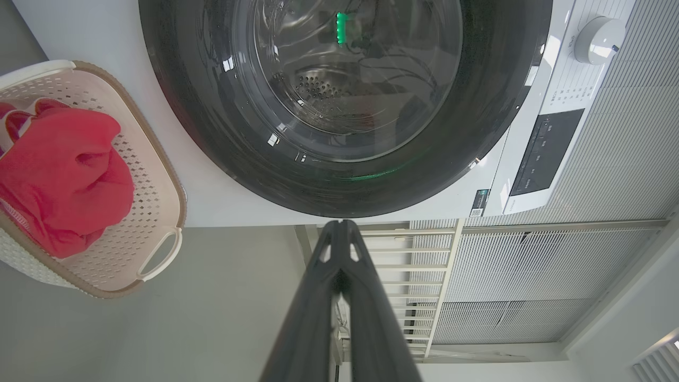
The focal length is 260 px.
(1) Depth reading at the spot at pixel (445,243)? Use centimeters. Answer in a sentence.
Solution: It's roughly 176 centimetres from the lens.
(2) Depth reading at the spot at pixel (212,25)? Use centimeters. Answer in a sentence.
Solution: It's roughly 33 centimetres from the lens.
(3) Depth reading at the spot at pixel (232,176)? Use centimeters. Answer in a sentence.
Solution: It's roughly 43 centimetres from the lens.
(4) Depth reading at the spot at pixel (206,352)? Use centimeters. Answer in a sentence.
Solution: It's roughly 83 centimetres from the lens.
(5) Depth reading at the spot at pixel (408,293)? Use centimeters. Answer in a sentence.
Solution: It's roughly 206 centimetres from the lens.
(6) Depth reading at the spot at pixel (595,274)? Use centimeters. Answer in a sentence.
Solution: It's roughly 185 centimetres from the lens.
